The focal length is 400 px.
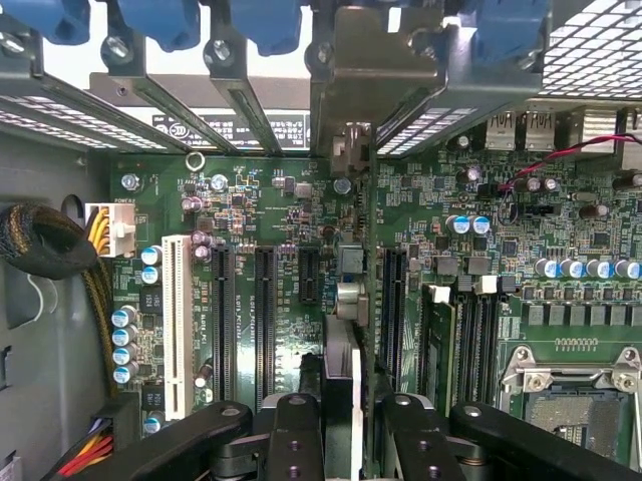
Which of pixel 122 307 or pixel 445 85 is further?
pixel 122 307

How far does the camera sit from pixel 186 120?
12.3 centimetres

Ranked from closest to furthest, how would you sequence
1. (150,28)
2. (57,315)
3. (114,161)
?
(150,28)
(57,315)
(114,161)

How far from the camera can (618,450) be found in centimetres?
20.2

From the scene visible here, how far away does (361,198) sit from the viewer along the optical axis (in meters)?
0.186

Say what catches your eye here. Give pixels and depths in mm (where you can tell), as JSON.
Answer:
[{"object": "green motherboard", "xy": [260, 215], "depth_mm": 189}, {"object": "processor socket", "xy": [566, 391], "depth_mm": 198}, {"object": "gpu", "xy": [371, 251]}]

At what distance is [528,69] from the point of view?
0.259ft

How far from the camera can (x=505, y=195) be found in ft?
0.607

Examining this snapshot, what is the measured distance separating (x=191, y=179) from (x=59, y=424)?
11.9 cm

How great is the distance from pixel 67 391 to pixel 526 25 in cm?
20.3

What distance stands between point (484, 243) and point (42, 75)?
180 mm

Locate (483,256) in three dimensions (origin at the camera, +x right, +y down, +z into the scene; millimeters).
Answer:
(80, 5, 193)

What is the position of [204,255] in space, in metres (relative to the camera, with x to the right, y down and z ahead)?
(-0.053, 0.005, 0.179)

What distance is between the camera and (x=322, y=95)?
9.2 centimetres

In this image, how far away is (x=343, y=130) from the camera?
0.437 ft

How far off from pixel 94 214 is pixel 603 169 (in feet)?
0.732

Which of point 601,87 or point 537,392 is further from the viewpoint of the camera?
point 537,392

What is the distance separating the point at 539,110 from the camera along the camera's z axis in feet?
0.547
